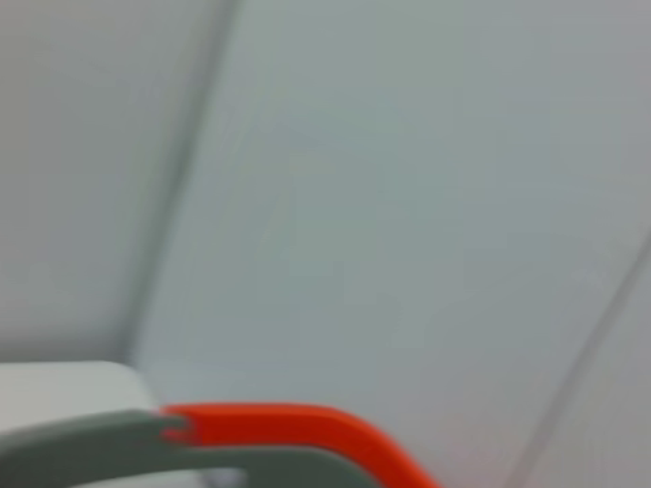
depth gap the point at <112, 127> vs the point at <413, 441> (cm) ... 11.2
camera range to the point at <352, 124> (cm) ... 59.3
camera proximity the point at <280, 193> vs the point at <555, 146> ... point at <555, 146>
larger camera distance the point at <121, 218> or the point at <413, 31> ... point at <121, 218>
